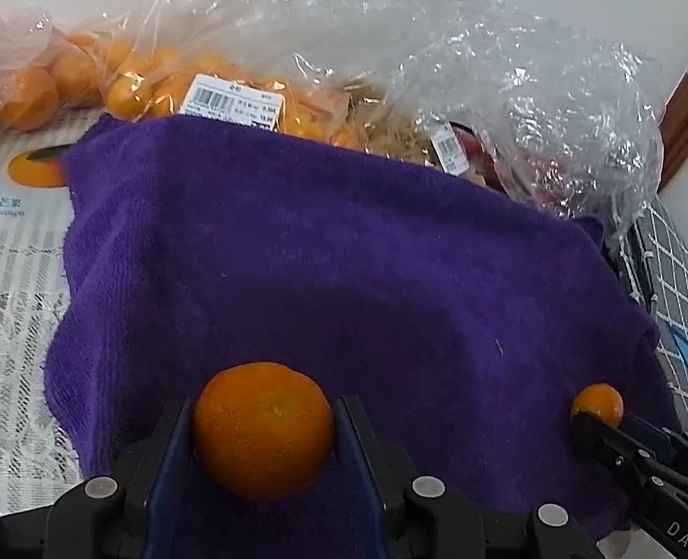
Operator: I want the one farther from the camera, the purple towel located at column 340, row 314 or point column 409, row 492.
A. the purple towel located at column 340, row 314 B. point column 409, row 492
Robot: A.
Operator: Which lies at the greater depth: the small orange fruit located at column 598, row 406 or point column 528, row 161?
A. the small orange fruit located at column 598, row 406 B. point column 528, row 161
Robot: B.
Operator: Can you tell if point column 25, row 221 is closer to the camera than point column 464, row 341?
A. No B. Yes
Robot: B.
Operator: Tell me by how much point column 594, row 288 is farther from the camera than point column 596, row 474.
A. 10 centimeters B. 20 centimeters
Robot: A.
Operator: Where along the depth axis is point column 86, row 233, counting from the camera?
A. 64 centimeters B. 7 centimeters C. 15 centimeters D. 31 centimeters
Robot: C.
